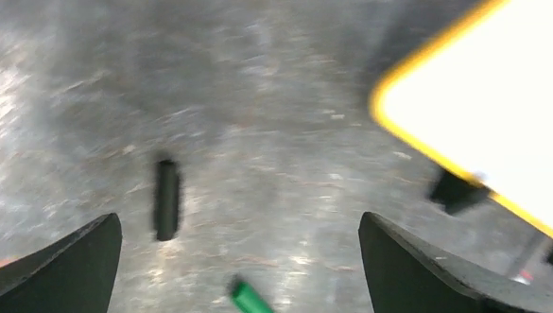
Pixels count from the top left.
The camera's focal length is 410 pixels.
For this image, is the camera closer to pixel [271, 197] or not, when compared with pixel [40, 25]? Reply YES or NO.

NO

Along the viewing direction, how far away is pixel [194, 268] (mm)? Reply in plain English.

232 mm.

Farther one, pixel [431, 194] or pixel [3, 249]? Reply in plain English.

I think pixel [431, 194].

does pixel [516, 65] sit further than 400 mm away from the lens
Reply YES or NO.

NO

Depth estimate for pixel [114, 137], please. (Unit: mm) Reply in plain English.

Approximately 199 mm.

Distance between pixel [194, 268] and pixel [3, 249] please
(Unit: mm) Reply in plain English.

That's roughly 98 mm.

How far apart are pixel [271, 197] and pixel [516, 65] in real space, point to point (mm)? Reply in plain English.

The distance is about 139 mm.

